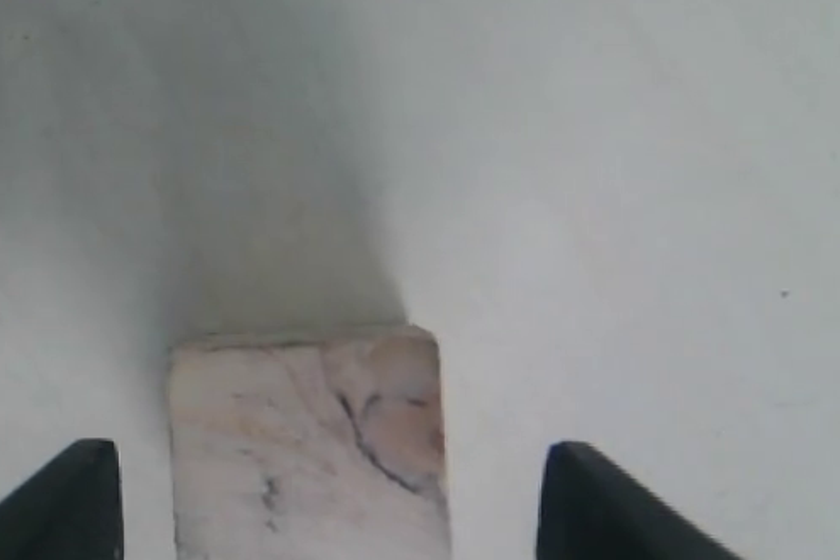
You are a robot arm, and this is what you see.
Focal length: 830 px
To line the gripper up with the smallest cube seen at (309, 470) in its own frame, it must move 3 mm up.
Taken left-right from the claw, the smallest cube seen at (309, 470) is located 2 mm to the left.
